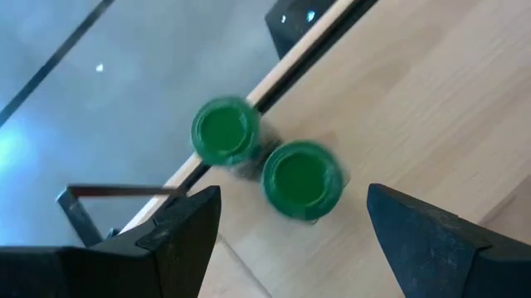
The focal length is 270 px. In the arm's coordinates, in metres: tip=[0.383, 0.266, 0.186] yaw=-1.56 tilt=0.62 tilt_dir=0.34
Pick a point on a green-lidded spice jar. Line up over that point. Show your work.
Green-lidded spice jar: pixel (235, 140)
Spot straight below the gripper: (301, 201)
Gap right in the image ≈ -0.038 m
Gap up in the image ≈ 0.034 m
Image right, in the arm's axes = (cos(yaw), sin(yaw)) = (cos(-1.56), sin(-1.56)) = (0.011, -1.000)
Image up, in the arm's axes = (-sin(yaw), cos(yaw)) = (1.000, 0.011)
Move = gap right · image right + gap up · image up = -0.038 · (0.011, -1.000) + 0.034 · (1.000, 0.011) = (0.034, 0.038) m
Target = tip + move = (0.383, 0.266) + (0.034, 0.038) = (0.417, 0.304) m
Distance to move = √(0.034² + 0.038²) = 0.051 m
Lined up already (within 0.02 m)? 0.051 ≥ 0.02, so no
